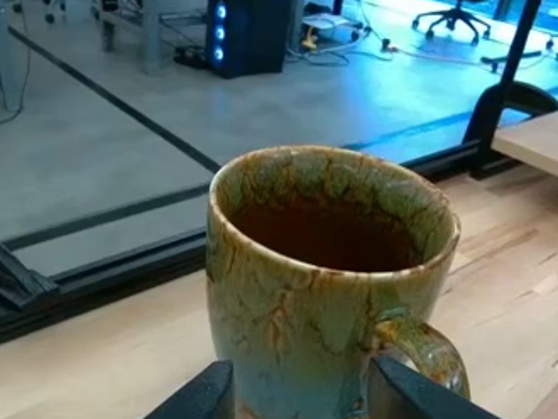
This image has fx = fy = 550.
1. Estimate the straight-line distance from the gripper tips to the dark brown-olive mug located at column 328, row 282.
75 millimetres
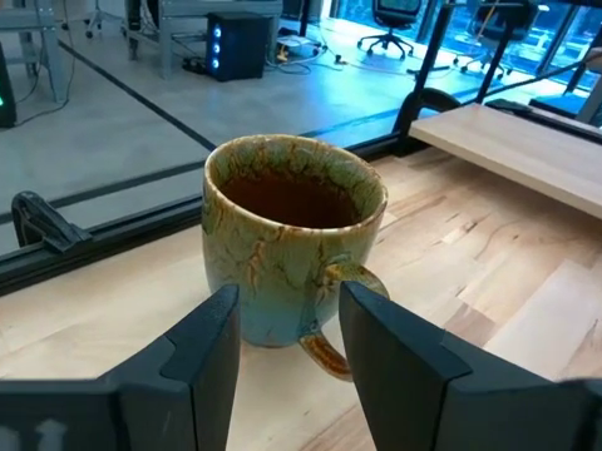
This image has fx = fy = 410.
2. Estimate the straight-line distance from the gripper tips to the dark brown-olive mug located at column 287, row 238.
75 millimetres
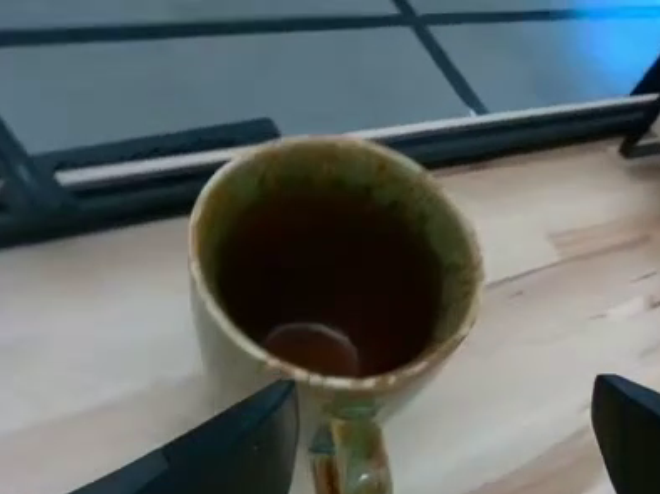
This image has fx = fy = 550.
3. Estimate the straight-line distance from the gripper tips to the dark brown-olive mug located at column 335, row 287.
156 millimetres
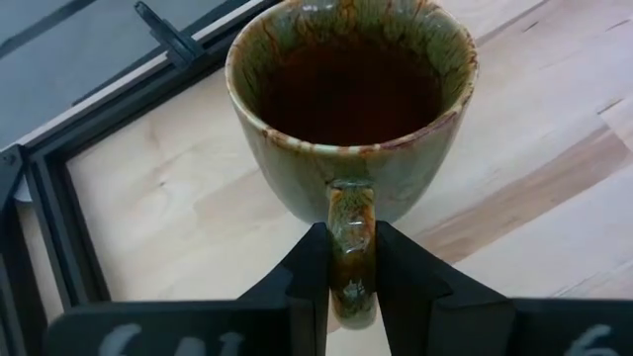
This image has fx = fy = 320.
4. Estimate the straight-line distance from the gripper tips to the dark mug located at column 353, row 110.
76 millimetres
